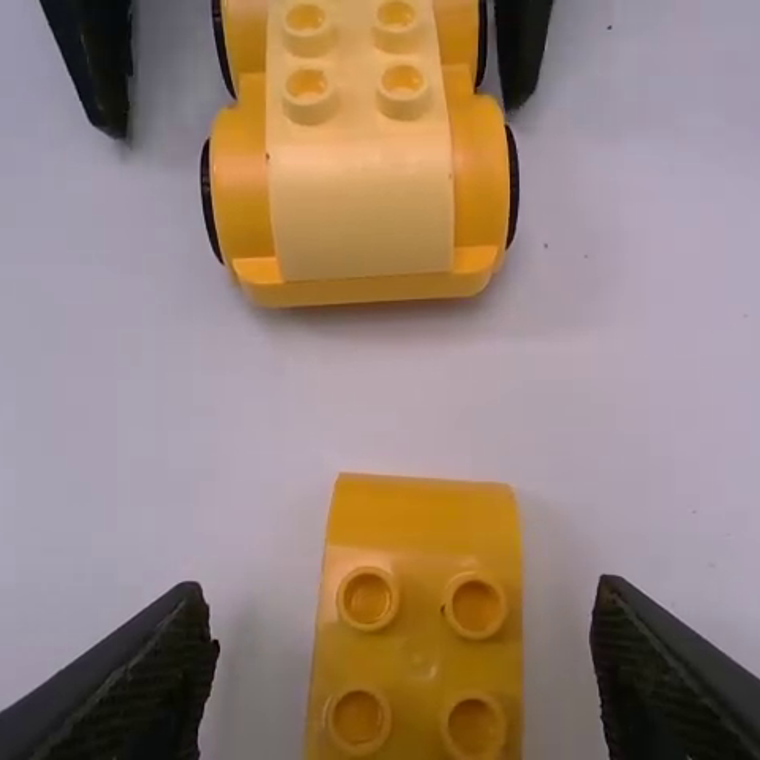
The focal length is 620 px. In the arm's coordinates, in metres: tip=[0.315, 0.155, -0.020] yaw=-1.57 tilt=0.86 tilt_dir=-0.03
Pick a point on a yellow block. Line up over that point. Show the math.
Yellow block: pixel (418, 626)
Spot straight below the gripper: (402, 614)
Error right in the picture ≈ 0.002 m
Error up in the picture ≈ -0.001 m
Picture right, in the arm's axes = (cos(yaw), sin(yaw)) = (cos(-1.57), sin(-1.57)) = (0.001, -1.000)
Picture up, in the arm's axes = (-sin(yaw), cos(yaw)) = (1.000, 0.001)
Move = error right · picture right + error up · picture up = 0.002 · (0.001, -1.000) + (-0.001) · (1.000, 0.001) = (-0.001, -0.002) m
Target = tip + move = (0.315, 0.155) + (-0.001, -0.002) = (0.314, 0.153) m
Distance to move = √((-0.001)² + (-0.002)²) = 0.002 m
Lined up before moving (within 0.02 m)? 0.002 < 0.02, so yes
